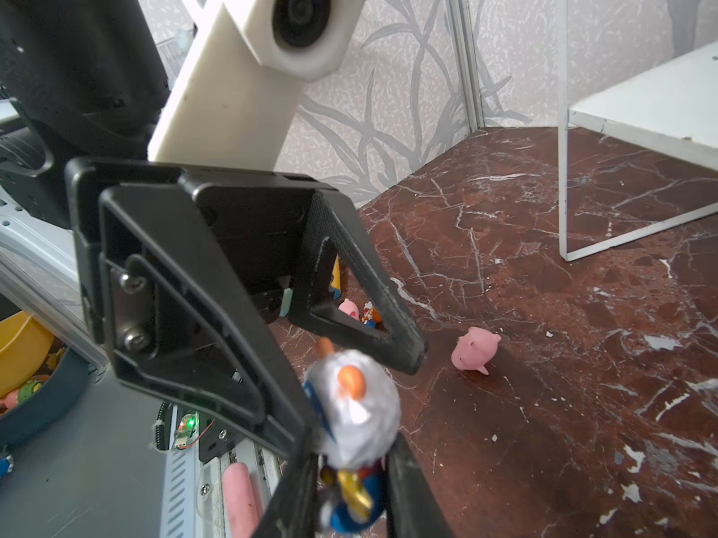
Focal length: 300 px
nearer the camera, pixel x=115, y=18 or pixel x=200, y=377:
pixel x=200, y=377
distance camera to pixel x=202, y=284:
76mm
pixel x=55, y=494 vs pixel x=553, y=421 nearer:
pixel x=553, y=421
